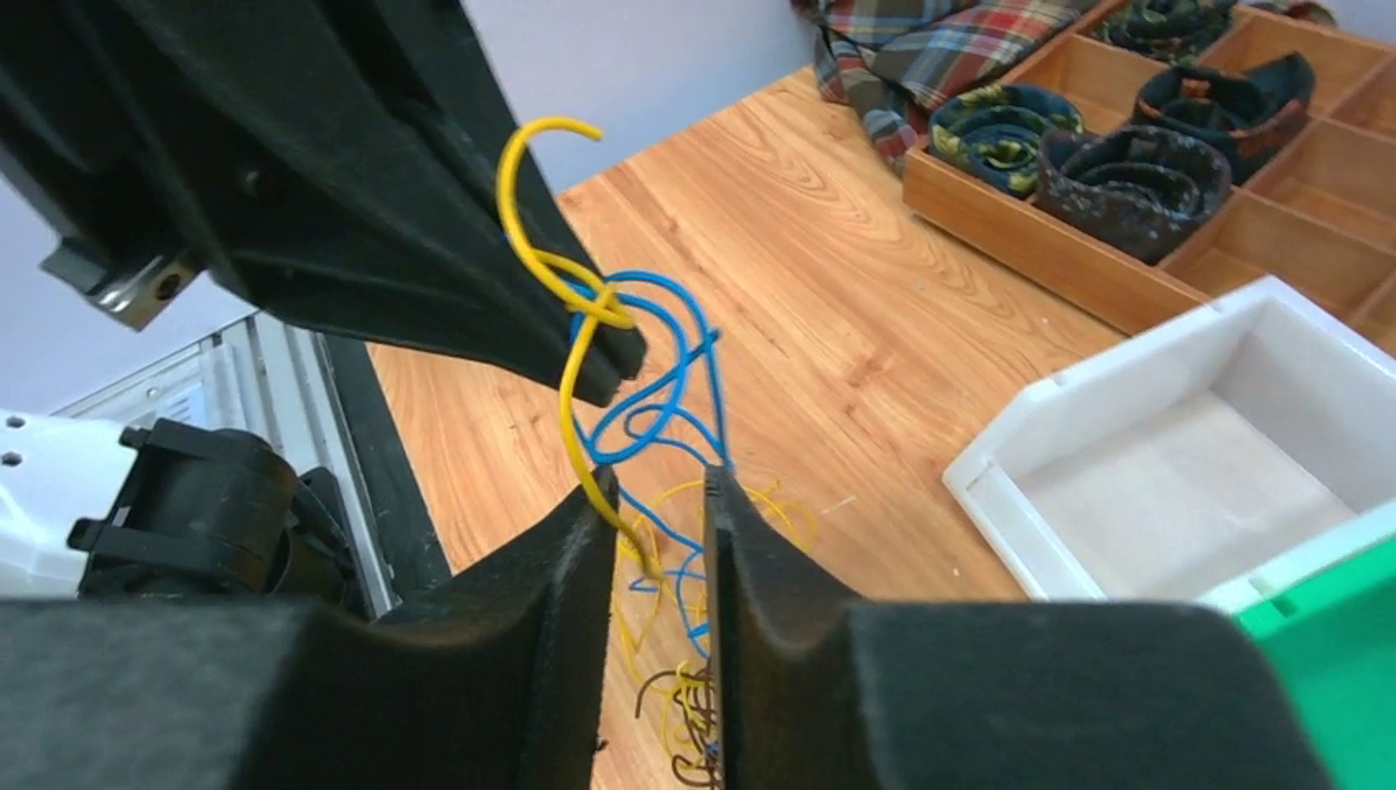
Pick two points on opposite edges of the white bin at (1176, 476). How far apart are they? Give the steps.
Actual size ≈ 12.7 cm
Opposite edges: (1132, 339), (1254, 602)
Size in pixels = √((1254 − 1132)² + (602 − 339)²) = 290 px
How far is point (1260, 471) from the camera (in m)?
0.365
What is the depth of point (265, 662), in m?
0.032
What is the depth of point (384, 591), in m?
0.431
